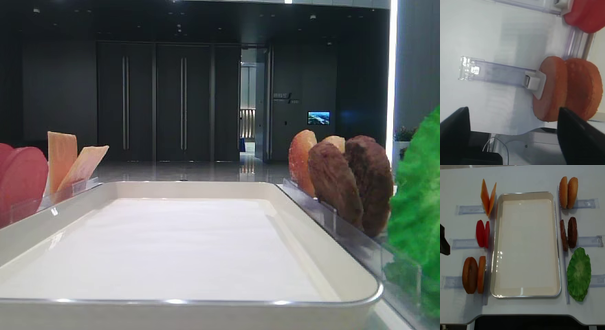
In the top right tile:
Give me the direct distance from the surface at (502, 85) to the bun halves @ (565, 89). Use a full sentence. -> A string stretched from the surface at (502, 85) to the bun halves @ (565, 89) would measure 12.2 centimetres.
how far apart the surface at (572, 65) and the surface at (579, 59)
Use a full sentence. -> The Euclidean distance from the surface at (572, 65) to the surface at (579, 59) measures 1.3 centimetres.
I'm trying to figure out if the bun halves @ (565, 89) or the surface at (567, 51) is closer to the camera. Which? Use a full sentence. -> Depth-wise, of the bun halves @ (565, 89) and the surface at (567, 51), the nearer is the bun halves @ (565, 89).
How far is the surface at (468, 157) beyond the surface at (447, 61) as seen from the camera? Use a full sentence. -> Depth-wise, the surface at (468, 157) exceeds the surface at (447, 61) by 4.6 centimetres.
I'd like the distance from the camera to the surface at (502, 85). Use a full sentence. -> Along the camera's viewing axis, the surface at (502, 85) is 29.1 centimetres out.
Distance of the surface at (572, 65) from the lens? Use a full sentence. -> The surface at (572, 65) is at a depth of 24.4 centimetres.
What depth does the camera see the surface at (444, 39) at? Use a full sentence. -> The camera's distance to the surface at (444, 39) comes out to 25.8 centimetres.
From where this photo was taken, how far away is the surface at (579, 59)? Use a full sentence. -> The surface at (579, 59) has a depth from the camera of 24.0 centimetres.
